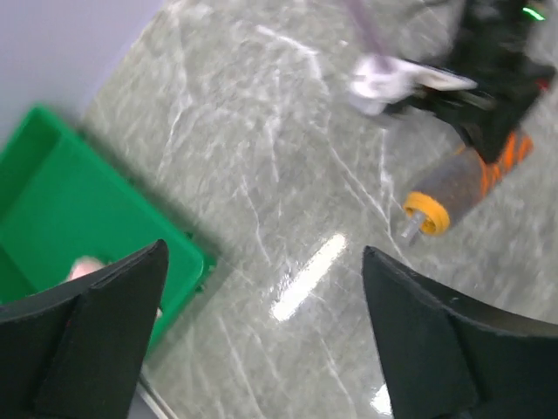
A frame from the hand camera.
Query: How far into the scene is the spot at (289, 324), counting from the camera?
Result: 40.3 centimetres
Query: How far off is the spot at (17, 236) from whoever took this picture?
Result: 53.6 centimetres
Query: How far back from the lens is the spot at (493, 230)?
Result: 35.9 centimetres
